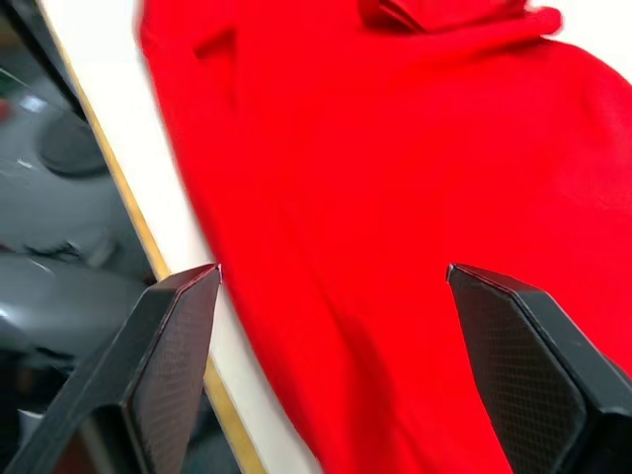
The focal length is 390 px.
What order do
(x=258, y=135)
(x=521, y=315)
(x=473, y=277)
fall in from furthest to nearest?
1. (x=258, y=135)
2. (x=473, y=277)
3. (x=521, y=315)

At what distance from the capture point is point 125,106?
0.814 ft

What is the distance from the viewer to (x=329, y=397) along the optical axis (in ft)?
0.46

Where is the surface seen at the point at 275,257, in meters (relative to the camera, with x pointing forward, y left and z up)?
(0.175, 0.018, -0.009)

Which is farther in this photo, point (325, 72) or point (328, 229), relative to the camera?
point (325, 72)

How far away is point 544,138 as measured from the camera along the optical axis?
0.681 feet

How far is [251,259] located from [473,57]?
0.647 ft

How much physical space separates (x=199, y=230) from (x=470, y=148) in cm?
14.7

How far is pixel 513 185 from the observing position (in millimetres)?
193

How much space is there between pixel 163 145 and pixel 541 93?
8.89 inches

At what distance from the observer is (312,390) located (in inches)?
5.55

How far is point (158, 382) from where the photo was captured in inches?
2.49

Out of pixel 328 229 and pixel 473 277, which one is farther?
pixel 328 229

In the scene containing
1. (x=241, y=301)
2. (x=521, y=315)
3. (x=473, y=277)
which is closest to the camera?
(x=521, y=315)

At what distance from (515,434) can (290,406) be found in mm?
87

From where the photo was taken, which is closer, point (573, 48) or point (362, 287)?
point (362, 287)

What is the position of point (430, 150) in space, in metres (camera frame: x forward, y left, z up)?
(0.204, -0.060, 0.046)

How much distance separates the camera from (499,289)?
0.250 feet

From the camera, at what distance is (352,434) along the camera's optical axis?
133 mm

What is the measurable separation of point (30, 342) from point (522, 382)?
0.38 metres

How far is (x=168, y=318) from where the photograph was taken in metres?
0.07

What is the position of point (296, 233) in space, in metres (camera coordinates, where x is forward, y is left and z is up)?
(0.183, 0.009, 0.001)

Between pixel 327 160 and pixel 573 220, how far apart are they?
12.3cm
